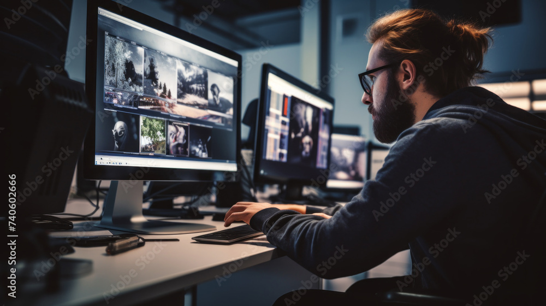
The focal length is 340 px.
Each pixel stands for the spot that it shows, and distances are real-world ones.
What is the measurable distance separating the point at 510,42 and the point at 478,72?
326 centimetres

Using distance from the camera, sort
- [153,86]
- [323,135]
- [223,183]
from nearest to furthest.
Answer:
[153,86]
[223,183]
[323,135]

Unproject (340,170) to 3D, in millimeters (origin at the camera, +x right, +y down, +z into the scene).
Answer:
(480, 125, 2379)

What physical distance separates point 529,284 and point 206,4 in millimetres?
5980

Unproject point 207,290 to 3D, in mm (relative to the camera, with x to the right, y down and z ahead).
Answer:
(-253, 528, 1297)

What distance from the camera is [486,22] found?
3564mm

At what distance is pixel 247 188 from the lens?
5.08 feet

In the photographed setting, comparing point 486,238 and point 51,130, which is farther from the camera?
point 486,238

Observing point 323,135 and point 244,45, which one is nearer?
point 323,135

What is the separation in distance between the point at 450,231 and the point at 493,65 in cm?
379

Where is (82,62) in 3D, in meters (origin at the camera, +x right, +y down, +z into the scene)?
(-2.17, -1.03, 3.83)

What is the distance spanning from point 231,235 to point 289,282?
51 cm

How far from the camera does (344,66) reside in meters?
4.32

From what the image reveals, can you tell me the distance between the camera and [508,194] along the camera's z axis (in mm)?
641

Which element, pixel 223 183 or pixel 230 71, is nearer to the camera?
pixel 230 71

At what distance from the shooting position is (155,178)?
0.88 metres

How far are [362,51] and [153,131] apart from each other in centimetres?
384

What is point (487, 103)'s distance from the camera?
0.73 metres

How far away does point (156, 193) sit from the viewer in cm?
117

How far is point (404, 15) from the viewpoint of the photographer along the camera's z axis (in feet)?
3.34

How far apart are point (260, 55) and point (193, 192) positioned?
182 inches

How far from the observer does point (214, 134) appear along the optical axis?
42.2 inches

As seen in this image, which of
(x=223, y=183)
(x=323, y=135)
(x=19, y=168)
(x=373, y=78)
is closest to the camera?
(x=19, y=168)
